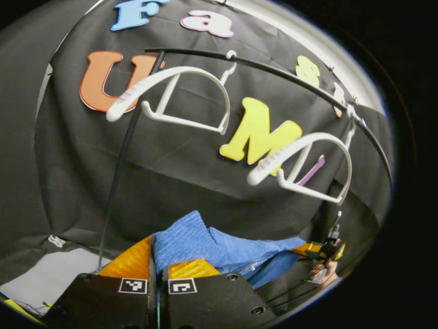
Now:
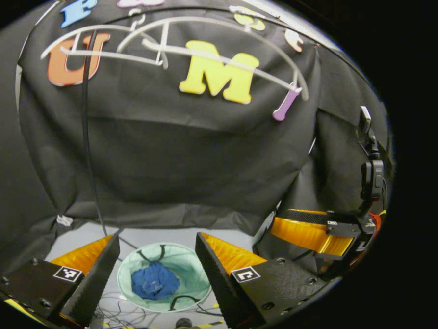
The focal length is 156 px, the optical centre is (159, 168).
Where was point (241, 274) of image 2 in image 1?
on the gripper
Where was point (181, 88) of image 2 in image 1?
[221, 151]
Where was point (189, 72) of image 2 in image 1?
[234, 135]
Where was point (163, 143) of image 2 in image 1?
[184, 200]
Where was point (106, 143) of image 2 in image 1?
[124, 187]
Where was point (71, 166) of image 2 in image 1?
[78, 195]
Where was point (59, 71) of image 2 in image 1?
[94, 90]
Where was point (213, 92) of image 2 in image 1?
[250, 161]
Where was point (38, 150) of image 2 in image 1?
[46, 170]
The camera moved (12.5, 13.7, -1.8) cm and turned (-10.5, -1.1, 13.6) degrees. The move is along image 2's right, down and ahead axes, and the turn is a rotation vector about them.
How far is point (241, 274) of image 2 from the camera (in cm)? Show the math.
Match in image 1: it moves with the camera, so can't triangulate
Estimated depth ~ 6.3 cm
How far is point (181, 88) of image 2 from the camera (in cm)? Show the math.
Match in image 1: (221, 151)
Lens distortion: too large to triangulate
Estimated depth ~ 55.8 cm
